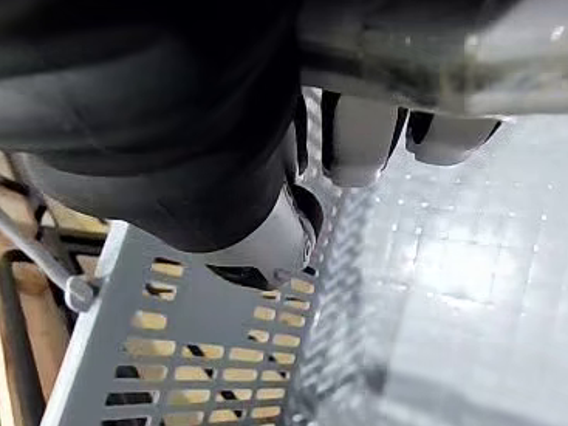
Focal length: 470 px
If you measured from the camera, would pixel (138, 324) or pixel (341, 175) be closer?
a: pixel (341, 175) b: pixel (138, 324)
a
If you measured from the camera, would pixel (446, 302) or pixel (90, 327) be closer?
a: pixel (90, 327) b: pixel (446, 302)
a
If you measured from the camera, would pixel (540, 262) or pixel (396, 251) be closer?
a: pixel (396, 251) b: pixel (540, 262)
b
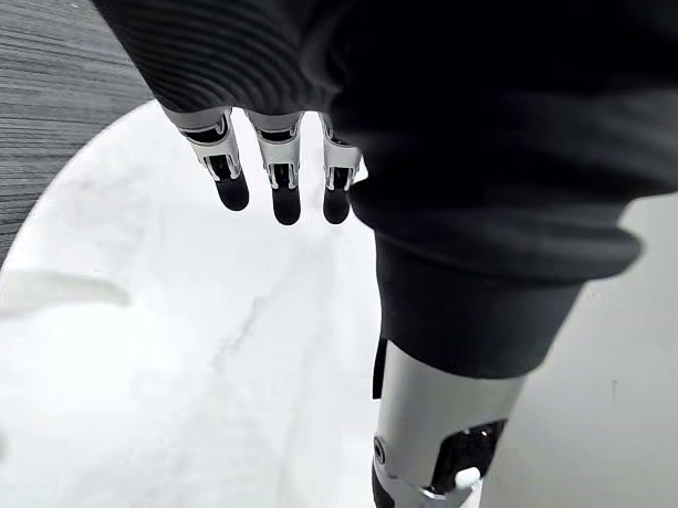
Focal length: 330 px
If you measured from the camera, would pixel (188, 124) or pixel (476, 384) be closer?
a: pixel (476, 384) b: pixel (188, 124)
a
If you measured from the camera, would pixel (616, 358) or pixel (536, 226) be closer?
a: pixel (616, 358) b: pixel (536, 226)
b
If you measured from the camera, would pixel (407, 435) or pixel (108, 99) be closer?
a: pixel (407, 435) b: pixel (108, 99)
a
